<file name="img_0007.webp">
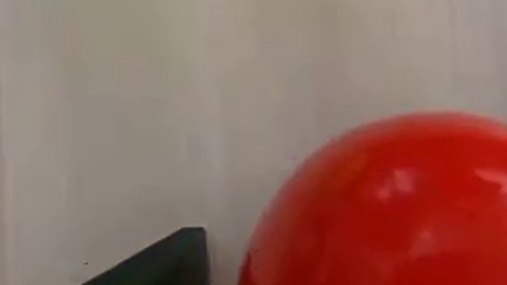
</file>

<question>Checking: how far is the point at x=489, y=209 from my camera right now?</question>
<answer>roughly 2.6 inches</answer>
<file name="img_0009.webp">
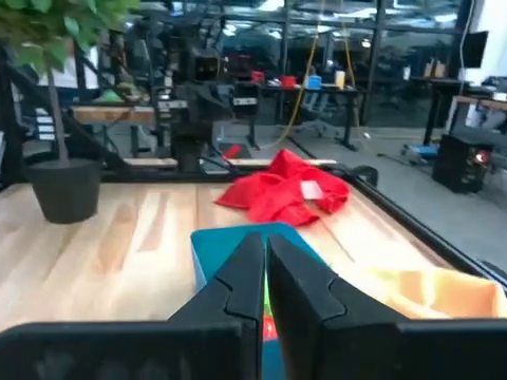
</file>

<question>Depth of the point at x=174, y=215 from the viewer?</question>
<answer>roughly 23.2 inches</answer>
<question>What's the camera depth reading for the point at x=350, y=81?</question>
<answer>roughly 189.6 inches</answer>
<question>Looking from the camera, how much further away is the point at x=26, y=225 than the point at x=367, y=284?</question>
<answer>roughly 3.5 inches</answer>
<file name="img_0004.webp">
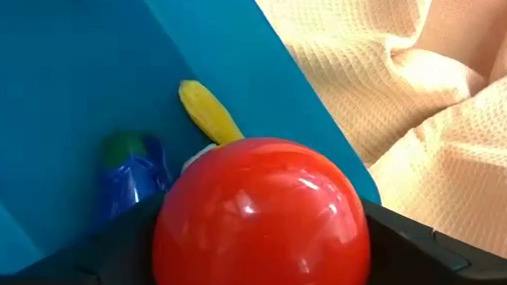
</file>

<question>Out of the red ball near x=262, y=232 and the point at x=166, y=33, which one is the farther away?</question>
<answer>the point at x=166, y=33</answer>
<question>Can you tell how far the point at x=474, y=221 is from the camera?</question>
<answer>roughly 6.4 inches</answer>
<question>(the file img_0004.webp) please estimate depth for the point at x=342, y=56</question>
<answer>roughly 6.7 inches</answer>
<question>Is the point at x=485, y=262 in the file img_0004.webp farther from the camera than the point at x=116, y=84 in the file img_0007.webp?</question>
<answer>no</answer>
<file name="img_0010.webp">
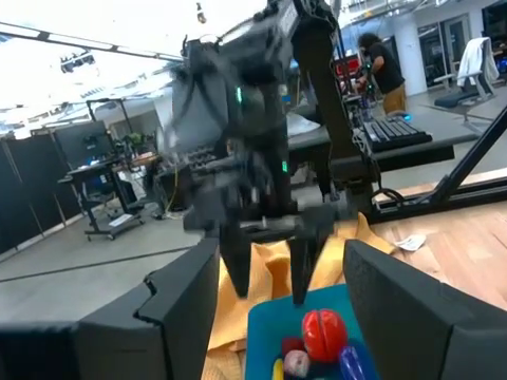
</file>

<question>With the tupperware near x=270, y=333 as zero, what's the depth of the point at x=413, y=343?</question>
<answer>roughly -12.8 inches</answer>
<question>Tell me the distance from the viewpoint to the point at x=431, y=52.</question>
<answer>roughly 169.6 inches</answer>
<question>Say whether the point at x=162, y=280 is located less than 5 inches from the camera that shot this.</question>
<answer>yes</answer>
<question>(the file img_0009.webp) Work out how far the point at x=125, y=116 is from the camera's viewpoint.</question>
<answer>roughly 64.5 inches</answer>
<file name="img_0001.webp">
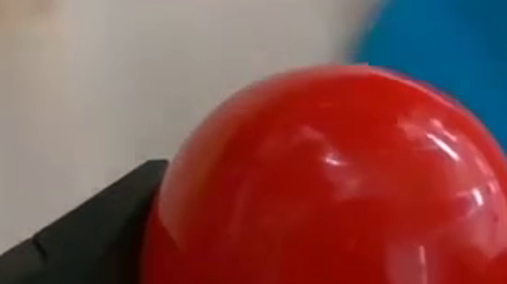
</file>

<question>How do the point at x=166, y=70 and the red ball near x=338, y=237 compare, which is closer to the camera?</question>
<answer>the red ball near x=338, y=237</answer>
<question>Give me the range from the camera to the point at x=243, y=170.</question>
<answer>roughly 2.8 inches</answer>
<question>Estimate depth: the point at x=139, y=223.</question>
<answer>roughly 3.3 inches</answer>
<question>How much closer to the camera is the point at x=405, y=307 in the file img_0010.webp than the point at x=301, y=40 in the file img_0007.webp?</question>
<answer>2.0 inches</answer>
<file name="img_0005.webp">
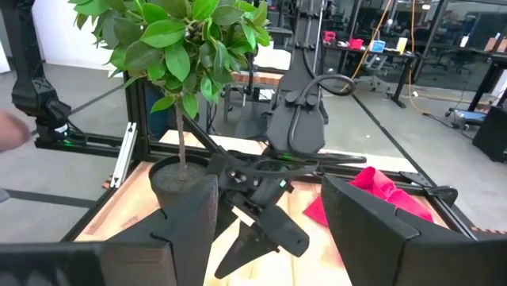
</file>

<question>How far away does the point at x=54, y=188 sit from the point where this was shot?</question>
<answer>roughly 64.0 inches</answer>
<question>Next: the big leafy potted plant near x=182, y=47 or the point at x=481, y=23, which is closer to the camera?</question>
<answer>the big leafy potted plant near x=182, y=47</answer>
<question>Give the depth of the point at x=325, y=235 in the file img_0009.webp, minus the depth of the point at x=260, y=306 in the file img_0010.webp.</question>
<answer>6.0 inches</answer>
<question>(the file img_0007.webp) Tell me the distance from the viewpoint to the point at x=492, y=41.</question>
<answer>roughly 4.6 inches</answer>
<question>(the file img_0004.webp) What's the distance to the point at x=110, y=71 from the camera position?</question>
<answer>roughly 5.9 inches</answer>
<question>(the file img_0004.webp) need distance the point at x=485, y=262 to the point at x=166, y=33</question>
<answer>roughly 6.0 inches</answer>
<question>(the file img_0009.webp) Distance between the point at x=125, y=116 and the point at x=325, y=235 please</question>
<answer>roughly 54.3 inches</answer>
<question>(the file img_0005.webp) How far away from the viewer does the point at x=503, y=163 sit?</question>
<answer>roughly 106.7 inches</answer>
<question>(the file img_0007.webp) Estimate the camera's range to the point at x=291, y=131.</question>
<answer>roughly 4.6 inches</answer>
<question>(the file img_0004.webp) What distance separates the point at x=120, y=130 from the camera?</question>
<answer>roughly 5.9 inches</answer>
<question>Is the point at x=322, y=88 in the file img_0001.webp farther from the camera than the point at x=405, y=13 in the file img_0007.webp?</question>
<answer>no</answer>
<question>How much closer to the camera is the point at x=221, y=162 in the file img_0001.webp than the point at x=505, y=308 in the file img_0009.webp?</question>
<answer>10.8 inches</answer>
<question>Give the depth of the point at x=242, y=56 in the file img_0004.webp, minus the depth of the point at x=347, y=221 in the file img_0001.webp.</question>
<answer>2.6 inches</answer>
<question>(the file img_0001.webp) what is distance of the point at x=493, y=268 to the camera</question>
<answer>roughly 2.8 inches</answer>
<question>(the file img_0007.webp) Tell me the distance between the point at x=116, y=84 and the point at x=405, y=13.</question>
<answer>roughly 2.3 inches</answer>
